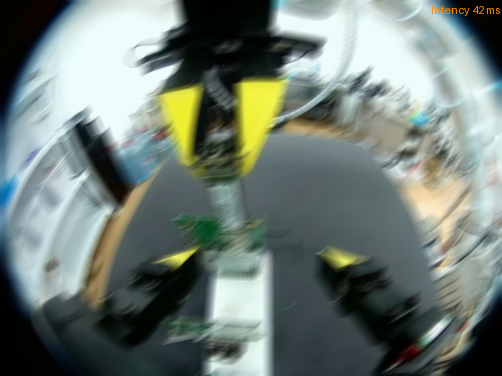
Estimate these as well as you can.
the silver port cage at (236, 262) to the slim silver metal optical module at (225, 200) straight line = 9.6 cm
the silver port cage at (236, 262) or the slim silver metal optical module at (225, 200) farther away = The silver port cage
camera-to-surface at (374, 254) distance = 23.0 cm
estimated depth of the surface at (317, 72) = 199.1 cm
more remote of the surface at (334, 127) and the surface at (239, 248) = The surface at (334, 127)
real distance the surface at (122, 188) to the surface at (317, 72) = 305.5 cm
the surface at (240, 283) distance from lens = 20.5 cm
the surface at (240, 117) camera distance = 7.8 cm
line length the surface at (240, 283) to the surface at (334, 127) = 268.8 cm
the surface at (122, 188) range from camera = 123.8 cm
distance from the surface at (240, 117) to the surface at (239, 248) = 10.1 cm
